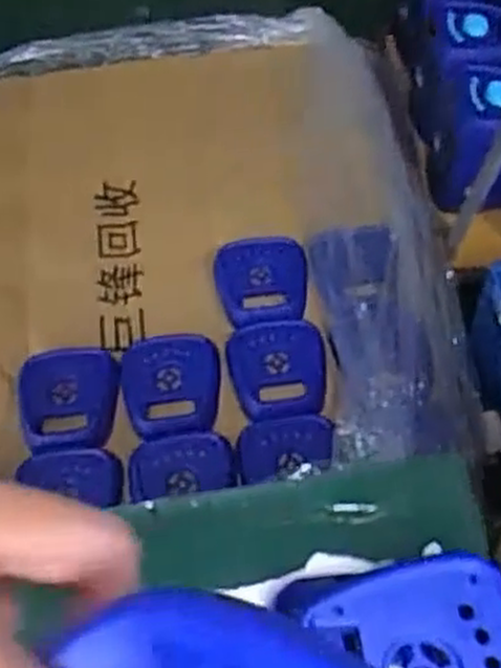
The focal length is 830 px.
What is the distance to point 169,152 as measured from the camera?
194.8 cm

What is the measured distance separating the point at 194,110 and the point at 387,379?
0.915 meters

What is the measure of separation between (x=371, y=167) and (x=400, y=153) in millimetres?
72

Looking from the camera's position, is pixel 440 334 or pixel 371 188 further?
pixel 371 188

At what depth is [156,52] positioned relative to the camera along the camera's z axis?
2026 millimetres

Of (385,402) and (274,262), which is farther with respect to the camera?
(274,262)

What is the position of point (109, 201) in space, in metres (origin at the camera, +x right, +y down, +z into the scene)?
(-0.291, -0.274, 1.708)

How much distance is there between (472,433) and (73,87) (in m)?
1.217

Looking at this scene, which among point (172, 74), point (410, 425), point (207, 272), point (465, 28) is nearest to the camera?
point (410, 425)

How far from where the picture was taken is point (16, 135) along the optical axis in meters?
1.923

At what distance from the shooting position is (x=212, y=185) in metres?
1.901

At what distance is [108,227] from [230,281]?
0.989 ft

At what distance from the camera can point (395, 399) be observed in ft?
4.506

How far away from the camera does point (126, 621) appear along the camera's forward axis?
17.4 centimetres

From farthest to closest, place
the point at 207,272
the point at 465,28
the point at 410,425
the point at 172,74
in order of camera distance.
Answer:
the point at 172,74 → the point at 465,28 → the point at 207,272 → the point at 410,425

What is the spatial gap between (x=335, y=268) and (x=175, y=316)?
1.009 ft

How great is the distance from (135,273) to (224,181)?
1.426 ft

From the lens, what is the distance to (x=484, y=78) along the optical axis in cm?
166.0

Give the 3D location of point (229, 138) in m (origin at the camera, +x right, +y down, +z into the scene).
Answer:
(-0.051, -0.462, 1.940)

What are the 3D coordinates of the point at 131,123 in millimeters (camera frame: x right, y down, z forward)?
(-284, -504, 1963)

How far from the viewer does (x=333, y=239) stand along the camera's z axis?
156.8 centimetres

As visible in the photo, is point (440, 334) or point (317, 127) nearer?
point (440, 334)

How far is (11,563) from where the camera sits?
186 mm
